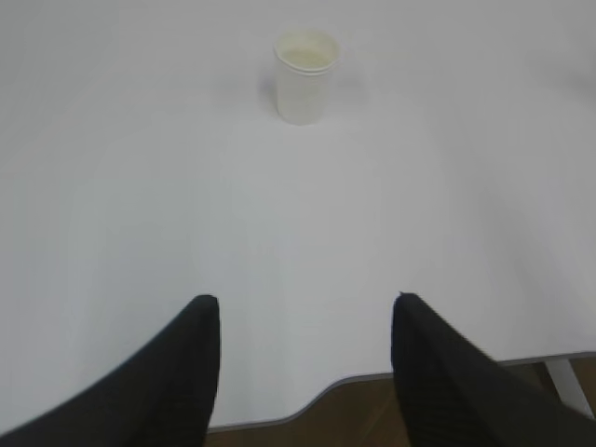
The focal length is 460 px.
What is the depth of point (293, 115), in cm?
51.5
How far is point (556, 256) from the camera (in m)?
0.44
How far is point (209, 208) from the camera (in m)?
0.45
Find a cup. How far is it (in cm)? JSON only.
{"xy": [307, 53], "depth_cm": 49.5}
